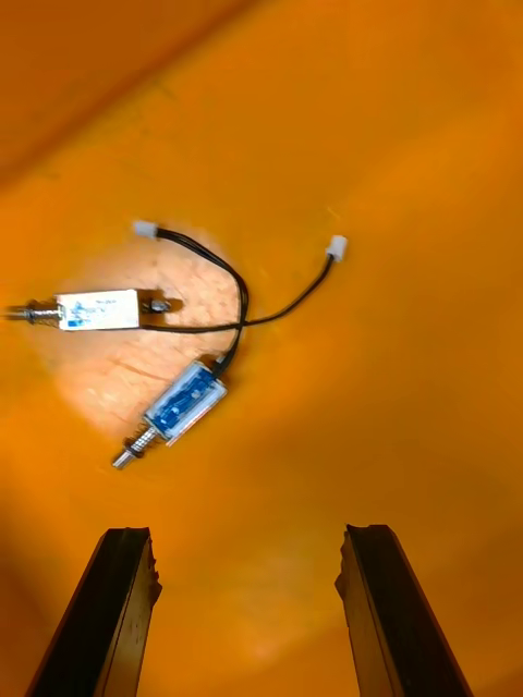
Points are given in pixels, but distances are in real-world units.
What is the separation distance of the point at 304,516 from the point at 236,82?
16.3 cm

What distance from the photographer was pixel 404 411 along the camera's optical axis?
0.158m

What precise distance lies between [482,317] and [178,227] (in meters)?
0.115

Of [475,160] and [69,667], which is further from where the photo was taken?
[475,160]

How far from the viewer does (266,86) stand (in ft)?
0.496

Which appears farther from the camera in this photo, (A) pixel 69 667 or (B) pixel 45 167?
(B) pixel 45 167

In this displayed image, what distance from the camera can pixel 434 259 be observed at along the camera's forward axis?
0.152 meters

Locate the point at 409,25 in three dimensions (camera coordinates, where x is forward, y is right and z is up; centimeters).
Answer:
(14.5, 5.4, 10.8)

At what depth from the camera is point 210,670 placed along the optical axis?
17.5 centimetres

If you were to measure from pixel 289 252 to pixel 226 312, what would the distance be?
0.032 metres

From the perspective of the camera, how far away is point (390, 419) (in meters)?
0.159

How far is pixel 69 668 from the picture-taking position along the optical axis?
0.219ft

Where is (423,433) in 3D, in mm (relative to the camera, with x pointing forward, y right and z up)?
(158, 64, -36)

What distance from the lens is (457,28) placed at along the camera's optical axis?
14.4cm

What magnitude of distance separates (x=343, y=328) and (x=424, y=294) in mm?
31

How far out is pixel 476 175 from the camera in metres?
0.148

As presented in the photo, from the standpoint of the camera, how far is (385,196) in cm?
15.2

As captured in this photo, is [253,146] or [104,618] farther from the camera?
[253,146]

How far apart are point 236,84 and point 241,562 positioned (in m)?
0.181

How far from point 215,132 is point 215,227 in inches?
1.33

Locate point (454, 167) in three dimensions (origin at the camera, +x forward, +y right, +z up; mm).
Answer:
(149, 71, 60)
